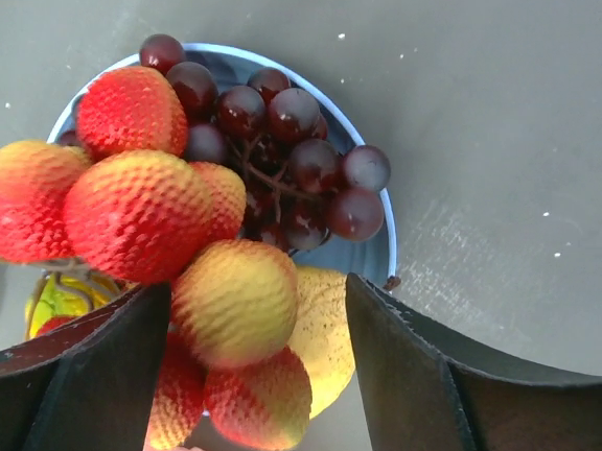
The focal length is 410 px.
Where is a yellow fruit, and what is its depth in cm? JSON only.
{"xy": [320, 339], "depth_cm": 16.6}
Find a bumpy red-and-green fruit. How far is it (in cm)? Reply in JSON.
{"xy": [259, 402], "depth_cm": 12.6}
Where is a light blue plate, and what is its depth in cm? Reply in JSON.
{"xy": [373, 258], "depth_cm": 20.5}
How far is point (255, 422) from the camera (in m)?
0.126
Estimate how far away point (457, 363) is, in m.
0.072
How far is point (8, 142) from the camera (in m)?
0.259
